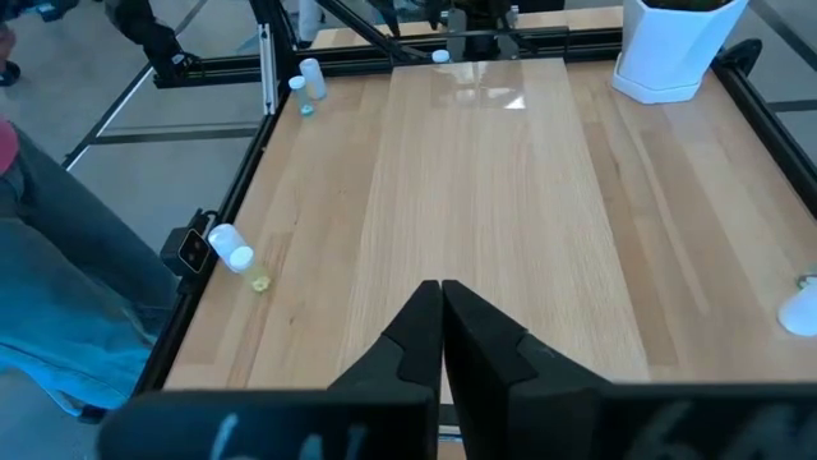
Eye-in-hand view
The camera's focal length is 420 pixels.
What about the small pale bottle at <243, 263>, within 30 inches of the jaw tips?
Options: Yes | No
Yes
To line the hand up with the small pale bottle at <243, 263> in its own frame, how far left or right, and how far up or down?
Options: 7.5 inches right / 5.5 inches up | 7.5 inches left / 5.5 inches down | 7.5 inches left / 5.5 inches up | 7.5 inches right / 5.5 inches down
7.5 inches left / 5.5 inches down
